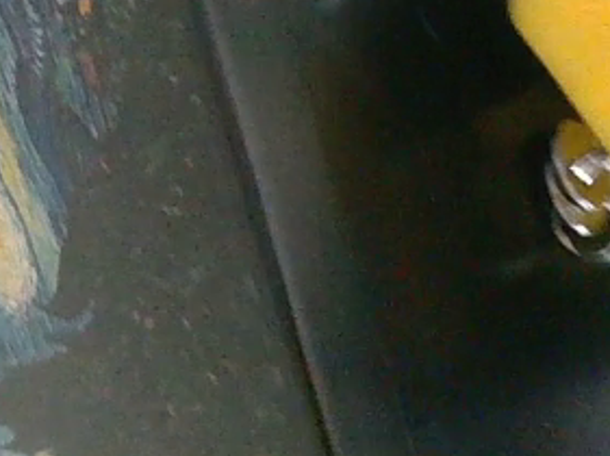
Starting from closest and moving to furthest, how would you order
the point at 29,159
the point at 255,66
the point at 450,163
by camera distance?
the point at 255,66 < the point at 450,163 < the point at 29,159

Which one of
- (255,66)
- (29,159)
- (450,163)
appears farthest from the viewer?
(29,159)

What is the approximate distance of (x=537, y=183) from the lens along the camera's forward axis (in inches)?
5.71

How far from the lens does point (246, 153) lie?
0.362 ft

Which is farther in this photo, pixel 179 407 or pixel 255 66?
pixel 179 407

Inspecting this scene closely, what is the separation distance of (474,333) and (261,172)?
0.04 metres

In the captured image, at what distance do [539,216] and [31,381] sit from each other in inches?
4.40

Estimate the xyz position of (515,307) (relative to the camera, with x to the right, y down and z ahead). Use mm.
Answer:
(33, 12, 138)

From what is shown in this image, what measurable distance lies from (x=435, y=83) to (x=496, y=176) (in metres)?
0.02

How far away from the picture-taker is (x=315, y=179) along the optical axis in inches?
4.55

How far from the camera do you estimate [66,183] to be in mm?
150

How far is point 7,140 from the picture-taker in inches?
6.52

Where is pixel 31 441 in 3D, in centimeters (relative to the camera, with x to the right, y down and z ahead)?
(-6.2, 4.8, 19.1)

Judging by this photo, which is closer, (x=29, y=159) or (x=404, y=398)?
(x=404, y=398)

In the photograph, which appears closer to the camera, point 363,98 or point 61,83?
point 363,98

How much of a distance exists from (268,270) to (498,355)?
4.3 cm

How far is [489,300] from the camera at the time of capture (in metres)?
0.13

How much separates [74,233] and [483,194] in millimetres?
72

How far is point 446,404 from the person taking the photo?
12.4cm

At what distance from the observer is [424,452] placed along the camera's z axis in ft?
0.39

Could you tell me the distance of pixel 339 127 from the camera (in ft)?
0.39

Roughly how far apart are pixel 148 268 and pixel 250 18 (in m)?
0.04

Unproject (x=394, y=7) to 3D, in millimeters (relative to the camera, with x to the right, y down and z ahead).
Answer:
(13, -33, 129)
